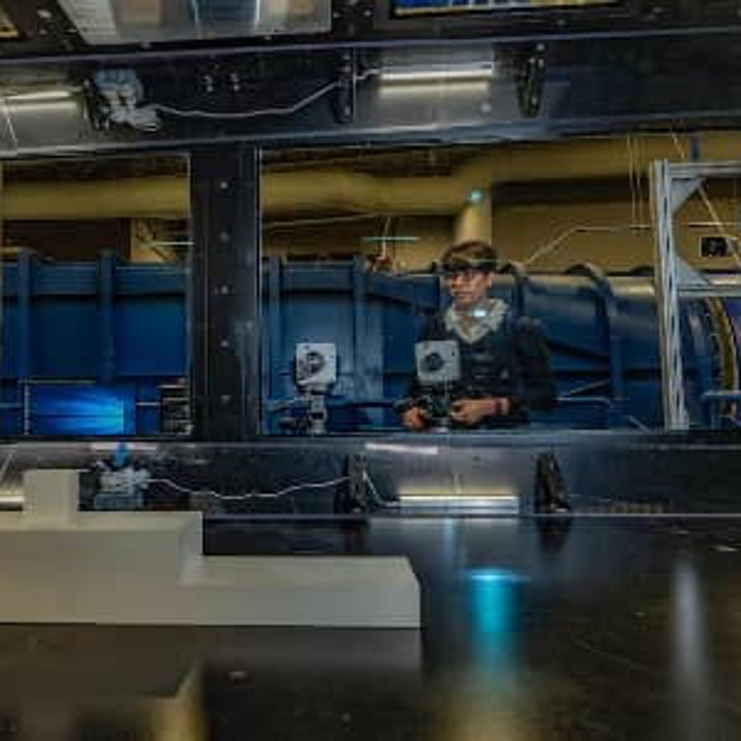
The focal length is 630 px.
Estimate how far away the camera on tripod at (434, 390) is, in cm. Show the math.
Endpoints: (437, 339), (437, 430)
True size ≈ 23.2 cm
Size in pixels = 430 − 339 = 91 px
Distance = focal length × true size / size in pixels = 630 × 23.2 / 91 = 160.6 cm
